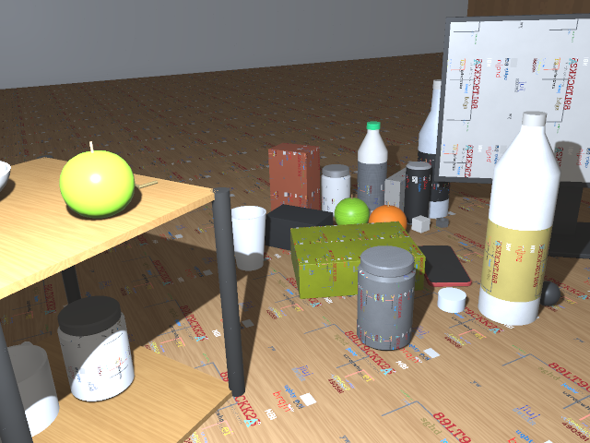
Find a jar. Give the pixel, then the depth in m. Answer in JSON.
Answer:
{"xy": [335, 185], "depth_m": 1.202}

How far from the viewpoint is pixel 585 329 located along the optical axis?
79.1 centimetres

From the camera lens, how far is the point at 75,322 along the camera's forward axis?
623mm

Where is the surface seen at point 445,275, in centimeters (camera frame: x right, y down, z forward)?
(26.6, 9.5, 94.0)

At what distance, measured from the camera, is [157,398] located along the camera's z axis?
0.66 meters

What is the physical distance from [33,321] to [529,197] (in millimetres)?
776

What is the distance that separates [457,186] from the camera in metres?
1.41

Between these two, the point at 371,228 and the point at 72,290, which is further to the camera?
the point at 371,228

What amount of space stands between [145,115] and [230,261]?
6.831 feet

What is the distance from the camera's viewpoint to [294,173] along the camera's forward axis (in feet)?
3.70

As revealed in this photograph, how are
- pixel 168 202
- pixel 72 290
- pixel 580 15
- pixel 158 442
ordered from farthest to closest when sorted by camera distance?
pixel 580 15 > pixel 72 290 > pixel 158 442 > pixel 168 202

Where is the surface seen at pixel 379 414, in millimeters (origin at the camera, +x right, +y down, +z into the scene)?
(101, 231, 637)

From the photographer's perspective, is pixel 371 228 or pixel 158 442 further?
pixel 371 228

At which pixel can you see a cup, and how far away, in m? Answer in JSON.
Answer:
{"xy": [249, 236], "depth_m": 0.961}

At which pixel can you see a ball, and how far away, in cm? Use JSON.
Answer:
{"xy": [549, 293], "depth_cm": 83.1}

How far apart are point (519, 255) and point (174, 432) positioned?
52.2 centimetres

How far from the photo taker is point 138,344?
30.85 inches

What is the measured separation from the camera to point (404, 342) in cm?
75.1

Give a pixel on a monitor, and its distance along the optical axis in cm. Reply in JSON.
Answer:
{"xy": [584, 99], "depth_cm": 97.4}

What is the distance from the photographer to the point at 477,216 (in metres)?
1.22

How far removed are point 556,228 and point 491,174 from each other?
175 millimetres
